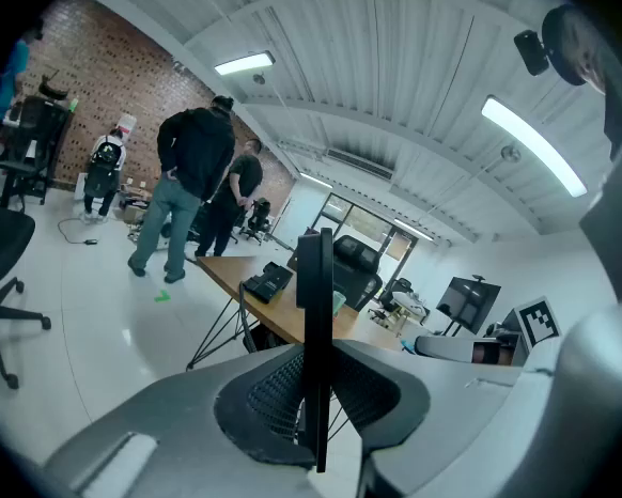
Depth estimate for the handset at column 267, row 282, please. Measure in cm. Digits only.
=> 57.4
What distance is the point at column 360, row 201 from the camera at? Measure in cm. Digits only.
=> 425.9
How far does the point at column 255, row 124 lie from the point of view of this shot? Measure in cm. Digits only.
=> 317.0
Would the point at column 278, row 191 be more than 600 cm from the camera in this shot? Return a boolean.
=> false
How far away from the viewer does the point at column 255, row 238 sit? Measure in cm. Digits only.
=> 416.8
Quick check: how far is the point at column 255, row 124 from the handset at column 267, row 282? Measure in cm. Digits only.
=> 418.1
